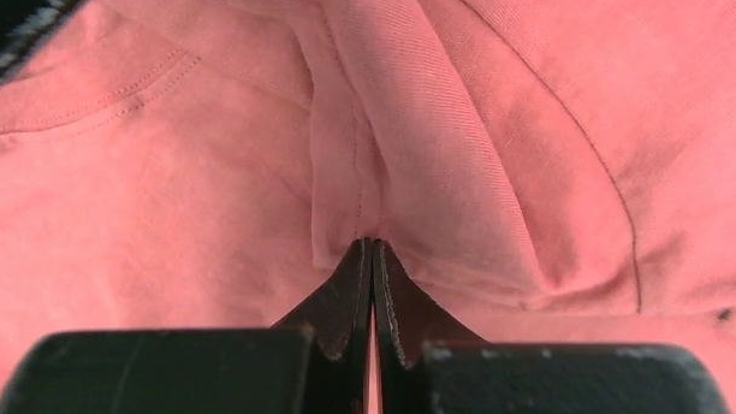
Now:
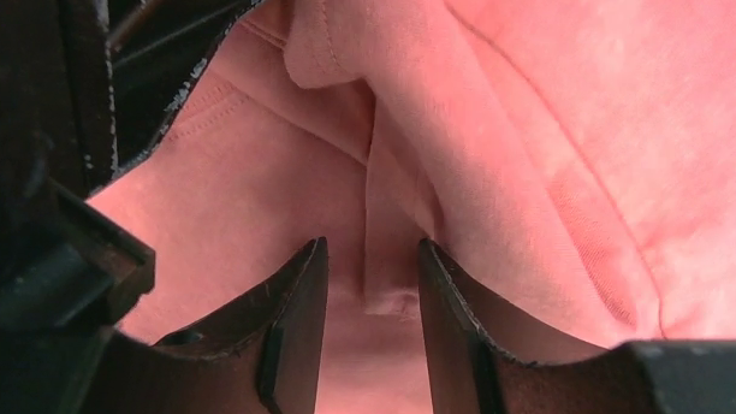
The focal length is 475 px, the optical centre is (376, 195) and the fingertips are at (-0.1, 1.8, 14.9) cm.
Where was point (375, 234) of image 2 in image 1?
[322, 186]
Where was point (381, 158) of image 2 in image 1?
[323, 105]
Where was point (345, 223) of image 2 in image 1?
[299, 174]
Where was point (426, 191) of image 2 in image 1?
[367, 141]
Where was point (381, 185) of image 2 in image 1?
[325, 135]
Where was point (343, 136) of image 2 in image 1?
[288, 84]
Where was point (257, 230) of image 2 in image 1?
[220, 187]
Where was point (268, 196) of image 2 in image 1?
[226, 153]
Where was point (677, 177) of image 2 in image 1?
[656, 94]
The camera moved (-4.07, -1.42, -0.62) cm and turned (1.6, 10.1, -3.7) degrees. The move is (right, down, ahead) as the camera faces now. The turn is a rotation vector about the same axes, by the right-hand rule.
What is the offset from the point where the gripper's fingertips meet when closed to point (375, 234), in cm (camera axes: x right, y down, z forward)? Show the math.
Match in image 1: (322, 186)
Lens distortion: small
With the camera's turn undone = (322, 186) rotated by (-1.6, -10.1, 3.7) degrees = (235, 193)
Parallax in x = 235 - 375 = -140 px
Pixels from centre = 235 - 376 = -141 px
Depth = (focal length * move right - pixels from centre * move ahead) / parallax = (475 * (-4.07) - (-141) * (-0.62)) / (-140) = (-1933.25 - 87.42) / (-140) = -2020.67 / (-140) = 14.4 cm
Right of the camera = (x - centre x) * depth / focal length = (375 - 376) * 14.4 / 475 = 0.0 cm
Down from the camera = (y - centre y) * depth / focal length = (234 - 195) * 14.4 / 475 = 1.2 cm
From the fingertips = (right, down, depth) - fingertips = (0.0, 1.2, 14.4) - (-0.1, 1.8, 14.9) = (0.1, -0.6, -0.5) cm
Between the fingers? yes
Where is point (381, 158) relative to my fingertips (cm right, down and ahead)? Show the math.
Match in image 1: (323, 105)
Lens distortion: small
With the camera's turn undone = (323, 105) rotated by (-1.6, -10.1, 3.7) degrees = (242, 110)
Parallax in x = 242 - 381 = -139 px
Pixels from centre = 242 - 376 = -134 px
Depth = (focal length * move right - pixels from centre * move ahead) / parallax = (475 * (-4.07) - (-134) * (-0.62)) / (-139) = (-1933.25 - 83.08) / (-139) = -2016.33 / (-139) = 14.5 cm
Right of the camera = (x - centre x) * depth / focal length = (381 - 376) * 14.5 / 475 = 0.2 cm
Down from the camera = (y - centre y) * depth / focal length = (158 - 195) * 14.5 / 475 = -1.1 cm
From the fingertips = (right, down, depth) - fingertips = (0.2, -1.1, 14.5) - (-0.1, 1.8, 14.9) = (0.3, -2.9, -0.4) cm
Between the fingers? no
